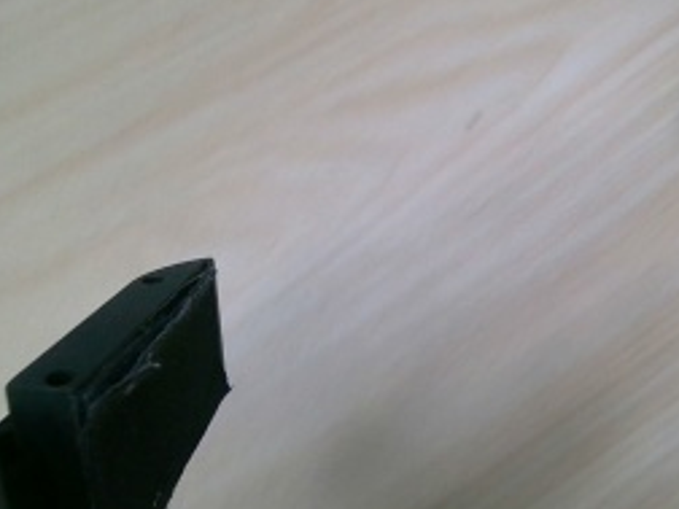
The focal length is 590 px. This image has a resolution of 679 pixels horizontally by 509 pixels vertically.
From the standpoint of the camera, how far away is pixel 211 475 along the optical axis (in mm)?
135

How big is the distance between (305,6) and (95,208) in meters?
0.09

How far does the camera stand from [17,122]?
191mm

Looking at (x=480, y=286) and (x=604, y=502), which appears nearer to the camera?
(x=604, y=502)

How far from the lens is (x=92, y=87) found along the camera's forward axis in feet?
0.62

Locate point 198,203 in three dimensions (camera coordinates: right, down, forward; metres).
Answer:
(-0.038, -0.014, 0.165)

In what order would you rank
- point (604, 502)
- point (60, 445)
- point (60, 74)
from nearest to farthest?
1. point (60, 445)
2. point (604, 502)
3. point (60, 74)

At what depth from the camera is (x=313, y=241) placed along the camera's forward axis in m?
0.15

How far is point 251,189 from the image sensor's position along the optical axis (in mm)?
163

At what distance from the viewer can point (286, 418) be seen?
0.14 m

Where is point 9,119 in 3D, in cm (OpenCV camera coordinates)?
(-9.9, -4.1, 19.2)

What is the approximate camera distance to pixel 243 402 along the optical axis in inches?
5.50

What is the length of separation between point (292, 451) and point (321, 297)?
36mm

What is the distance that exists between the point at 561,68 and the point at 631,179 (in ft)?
0.13

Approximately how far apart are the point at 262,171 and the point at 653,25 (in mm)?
118

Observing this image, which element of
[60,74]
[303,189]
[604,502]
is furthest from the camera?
[60,74]

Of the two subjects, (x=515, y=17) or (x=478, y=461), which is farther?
(x=515, y=17)

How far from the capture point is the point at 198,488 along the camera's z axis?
0.440ft

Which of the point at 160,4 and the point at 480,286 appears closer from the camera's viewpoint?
the point at 480,286

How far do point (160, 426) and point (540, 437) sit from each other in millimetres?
80

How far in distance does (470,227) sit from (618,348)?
0.149ft

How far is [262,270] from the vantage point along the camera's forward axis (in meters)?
0.15

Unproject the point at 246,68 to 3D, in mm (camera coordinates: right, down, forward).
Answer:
(-27, -56, 181)
